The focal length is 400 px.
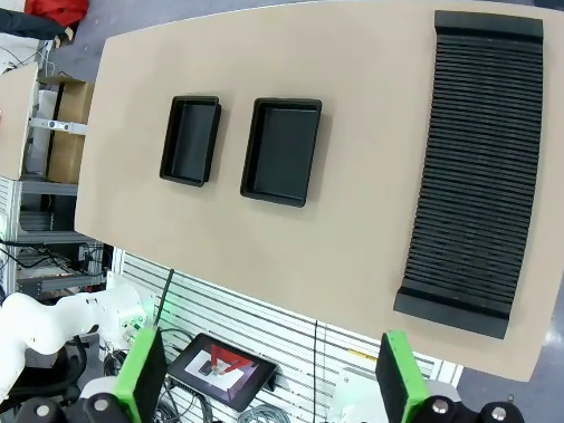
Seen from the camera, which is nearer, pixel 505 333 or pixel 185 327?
pixel 505 333

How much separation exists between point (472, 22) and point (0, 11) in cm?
318.5

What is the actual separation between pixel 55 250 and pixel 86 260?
313 mm

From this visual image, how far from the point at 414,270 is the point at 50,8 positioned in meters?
3.16

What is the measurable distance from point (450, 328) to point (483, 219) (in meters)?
0.18

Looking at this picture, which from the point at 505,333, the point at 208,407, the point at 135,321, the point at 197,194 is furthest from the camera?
the point at 135,321

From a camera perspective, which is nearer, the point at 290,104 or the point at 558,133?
the point at 558,133

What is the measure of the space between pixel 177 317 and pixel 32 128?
202.3 centimetres

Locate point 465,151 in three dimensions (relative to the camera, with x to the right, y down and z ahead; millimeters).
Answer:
(277, -93, 558)

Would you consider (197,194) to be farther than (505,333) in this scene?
Yes

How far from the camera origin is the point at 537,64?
0.49 meters

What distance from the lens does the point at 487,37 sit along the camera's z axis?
531mm

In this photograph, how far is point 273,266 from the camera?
74.8 centimetres

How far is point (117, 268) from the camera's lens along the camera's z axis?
1.19 m

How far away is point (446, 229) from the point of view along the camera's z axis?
0.57 m

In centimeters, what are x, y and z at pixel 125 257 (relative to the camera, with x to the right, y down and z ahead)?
(-47.9, 13.8, 115.7)

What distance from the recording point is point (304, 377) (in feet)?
2.79

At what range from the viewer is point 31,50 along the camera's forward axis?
2.93 metres

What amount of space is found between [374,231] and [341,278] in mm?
100

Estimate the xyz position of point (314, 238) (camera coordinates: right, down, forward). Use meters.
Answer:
(0.058, 0.047, 0.708)

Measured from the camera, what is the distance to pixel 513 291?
0.51 m

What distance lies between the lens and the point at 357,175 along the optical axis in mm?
670

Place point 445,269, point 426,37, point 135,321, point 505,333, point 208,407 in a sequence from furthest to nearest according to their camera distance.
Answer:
point 135,321 → point 208,407 → point 426,37 → point 445,269 → point 505,333
